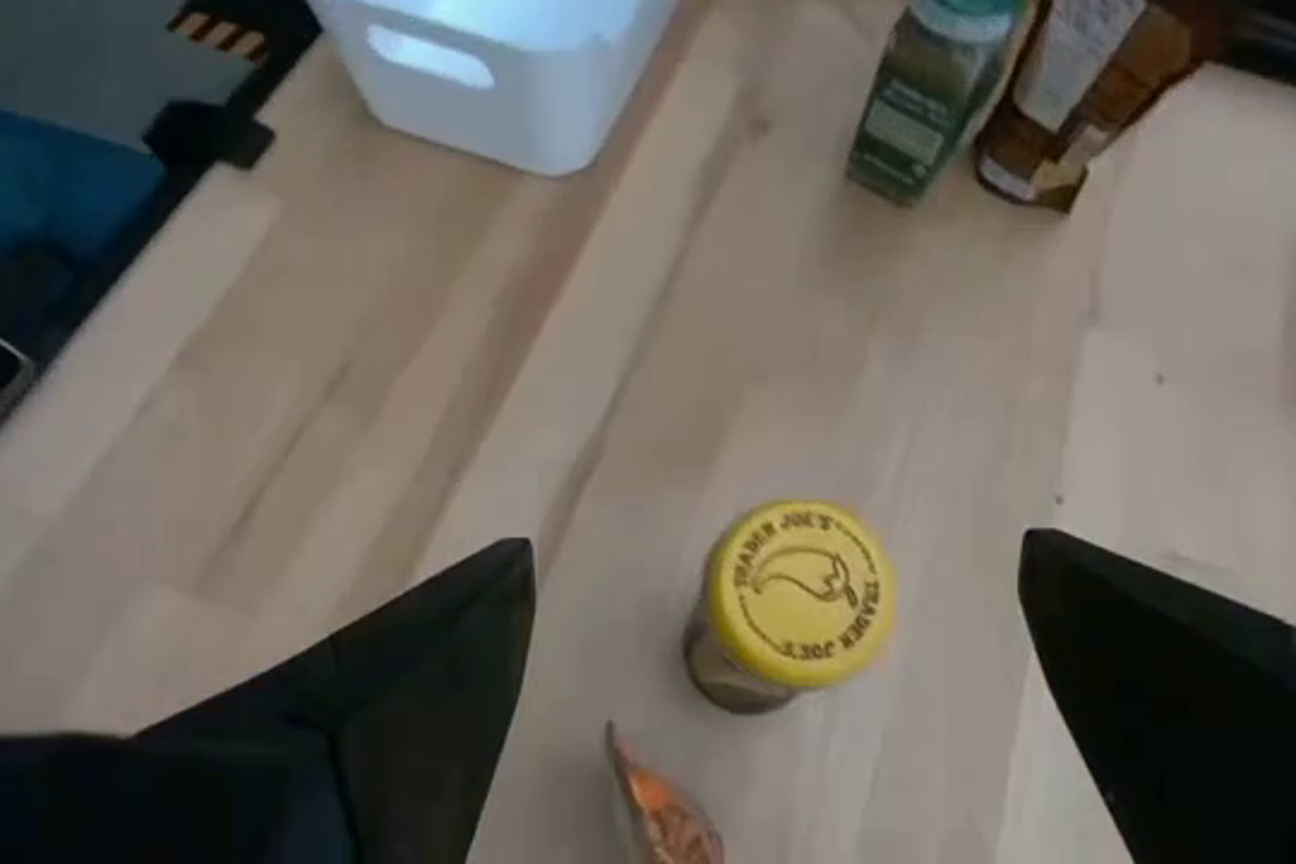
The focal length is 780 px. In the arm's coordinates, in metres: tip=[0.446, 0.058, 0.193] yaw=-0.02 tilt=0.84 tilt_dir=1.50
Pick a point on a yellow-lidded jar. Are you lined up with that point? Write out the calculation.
Yellow-lidded jar: pixel (790, 627)
Spot straight below the gripper: (697, 735)
Offset right in the picture ≈ 0.018 m
Offset up in the picture ≈ 0.013 m
Picture right, in the arm's axes = (cos(yaw), sin(yaw)) = (cos(-0.02), sin(-0.02)) = (1.000, -0.020)
Picture up, in the arm's axes = (-sin(yaw), cos(yaw)) = (0.020, 1.000)
Move = offset right * picture right + offset up * picture up = 0.018 * (1.000, -0.020) + 0.013 * (0.020, 1.000) = (0.018, 0.013) m
New position = tip + move = (0.446, 0.058) + (0.018, 0.013) = (0.464, 0.071) m
Distance to move = sqrt(0.018^2 + 0.013^2) = 0.022 m
Lined up (within 0.02 m)? 0.022 >= 0.02, so no
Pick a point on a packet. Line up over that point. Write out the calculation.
Packet: pixel (1114, 49)
Spot straight below the gripper: (697, 735)
Offset right in the picture ≈ 0.167 m
Offset up in the picture ≈ 0.252 m
Picture right, in the arm's axes = (cos(yaw), sin(yaw)) = (cos(-0.02), sin(-0.02)) = (1.000, -0.020)
Picture up, in the arm's axes = (-sin(yaw), cos(yaw)) = (0.020, 1.000)
Move = offset right * picture right + offset up * picture up = 0.167 * (1.000, -0.020) + 0.252 * (0.020, 1.000) = (0.172, 0.249) m
New position = tip + move = (0.446, 0.058) + (0.172, 0.249) = (0.618, 0.307) m
Distance to move = sqrt(0.172^2 + 0.249^2) = 0.303 m
Already lined up (within 0.02 m)? 0.303 >= 0.02, so no
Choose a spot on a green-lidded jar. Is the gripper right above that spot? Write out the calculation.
Green-lidded jar: pixel (944, 56)
Spot straight below the gripper: (697, 735)
Offset right in the picture ≈ 0.095 m
Offset up in the picture ≈ 0.245 m
Picture right, in the arm's axes = (cos(yaw), sin(yaw)) = (cos(-0.02), sin(-0.02)) = (1.000, -0.020)
Picture up, in the arm's axes = (-sin(yaw), cos(yaw)) = (0.020, 1.000)
Move = offset right * picture right + offset up * picture up = 0.095 * (1.000, -0.020) + 0.245 * (0.020, 1.000) = (0.100, 0.243) m
New position = tip + move = (0.446, 0.058) + (0.100, 0.243) = (0.546, 0.301) m
Distance to move = sqrt(0.100^2 + 0.243^2) = 0.263 m
Lined up (within 0.02 m)? 0.263 >= 0.02, so no
